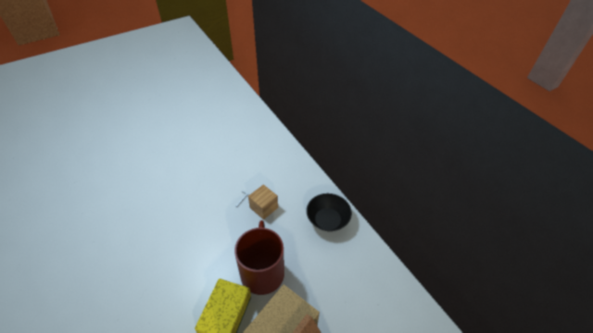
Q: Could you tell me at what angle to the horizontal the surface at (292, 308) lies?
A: 0°
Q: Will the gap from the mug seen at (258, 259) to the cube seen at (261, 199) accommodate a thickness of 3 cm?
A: Yes
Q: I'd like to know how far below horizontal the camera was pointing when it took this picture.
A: 49°
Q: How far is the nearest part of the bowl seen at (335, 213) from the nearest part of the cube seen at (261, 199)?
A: 6 cm
